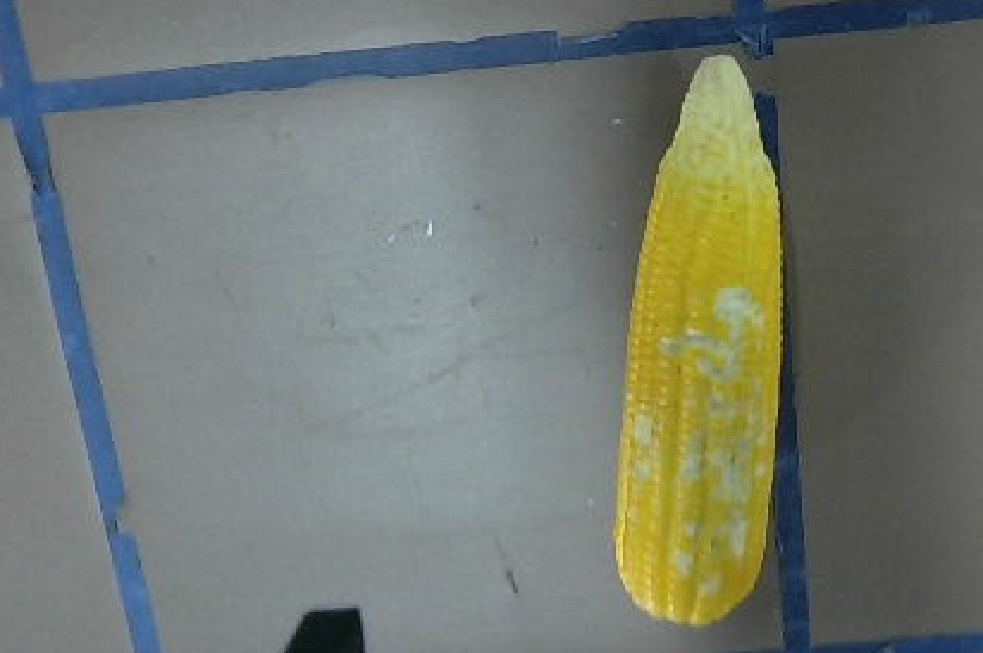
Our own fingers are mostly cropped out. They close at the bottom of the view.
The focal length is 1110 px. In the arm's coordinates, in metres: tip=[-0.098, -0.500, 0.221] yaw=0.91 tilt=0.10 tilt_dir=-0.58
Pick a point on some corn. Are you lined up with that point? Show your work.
Corn: at (705, 332)
Going straight down, the gripper lands at: (646, 296)
Gap right in the picture ≈ 0.017 m
Gap up in the picture ≈ -0.011 m
Picture right, in the arm's axes = (cos(yaw), sin(yaw)) = (cos(0.91), sin(0.91)) = (0.614, 0.790)
Picture up, in the arm's axes = (-sin(yaw), cos(yaw)) = (-0.790, 0.614)
Move = gap right × picture right + gap up × picture up = 0.017 × (0.614, 0.790) + (-0.011) × (-0.790, 0.614) = (0.019, 0.007) m
New position = tip + move = (-0.098, -0.500) + (0.019, 0.007) = (-0.079, -0.493) m
Length of the move = √(0.019² + 0.007²) = 0.02025 m
Lined up (within 0.02 m)? 0.02025 ≥ 0.02, so no
